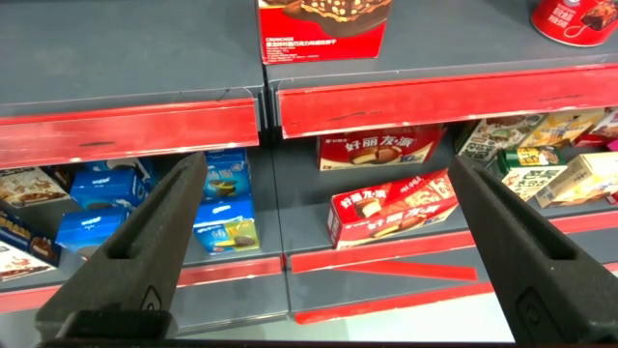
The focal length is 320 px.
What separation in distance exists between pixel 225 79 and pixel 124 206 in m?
0.362

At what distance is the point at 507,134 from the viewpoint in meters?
0.598

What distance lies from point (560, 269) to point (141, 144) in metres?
0.281

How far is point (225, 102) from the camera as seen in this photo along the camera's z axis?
0.834 feet

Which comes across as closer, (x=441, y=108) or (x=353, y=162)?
(x=441, y=108)

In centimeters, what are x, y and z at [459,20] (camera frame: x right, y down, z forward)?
(14.6, -14.6, 29.9)

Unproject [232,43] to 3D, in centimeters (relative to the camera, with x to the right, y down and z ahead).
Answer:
(-7.0, -11.9, 29.1)

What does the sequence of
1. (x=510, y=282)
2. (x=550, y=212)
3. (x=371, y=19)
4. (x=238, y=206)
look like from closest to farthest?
(x=510, y=282)
(x=371, y=19)
(x=238, y=206)
(x=550, y=212)

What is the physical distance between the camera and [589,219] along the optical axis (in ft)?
2.101

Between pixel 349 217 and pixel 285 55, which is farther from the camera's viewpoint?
pixel 349 217

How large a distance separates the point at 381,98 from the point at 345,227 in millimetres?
279

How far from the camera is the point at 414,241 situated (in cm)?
58.9

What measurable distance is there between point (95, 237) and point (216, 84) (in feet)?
1.165

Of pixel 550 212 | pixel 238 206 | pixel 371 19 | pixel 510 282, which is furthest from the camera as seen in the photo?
pixel 550 212

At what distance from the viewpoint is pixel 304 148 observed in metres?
0.690

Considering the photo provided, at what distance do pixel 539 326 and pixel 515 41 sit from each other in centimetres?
29.4

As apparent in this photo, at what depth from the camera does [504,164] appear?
529 mm

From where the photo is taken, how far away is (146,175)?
55.5 centimetres

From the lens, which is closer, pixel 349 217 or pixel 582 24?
pixel 582 24

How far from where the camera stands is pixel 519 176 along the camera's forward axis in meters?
0.533

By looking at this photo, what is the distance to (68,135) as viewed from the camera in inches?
9.96

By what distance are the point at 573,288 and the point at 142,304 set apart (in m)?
0.096

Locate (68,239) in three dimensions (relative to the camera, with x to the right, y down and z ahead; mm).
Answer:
(-353, 99, 459)
